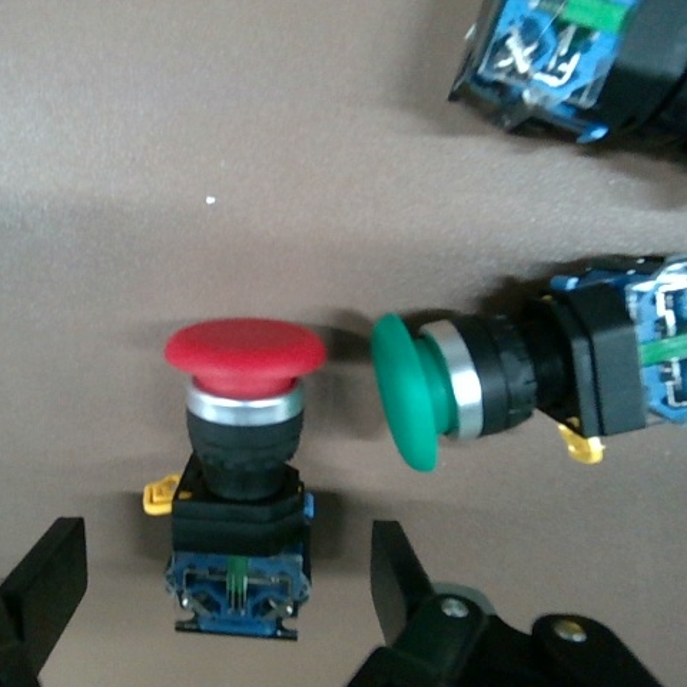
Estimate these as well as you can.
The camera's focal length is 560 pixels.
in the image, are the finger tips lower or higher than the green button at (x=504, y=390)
Lower
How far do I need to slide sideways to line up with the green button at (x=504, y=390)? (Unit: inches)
2.5 in right
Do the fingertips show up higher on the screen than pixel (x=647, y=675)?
Yes
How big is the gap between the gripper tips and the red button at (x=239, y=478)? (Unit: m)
Around 0.043 m
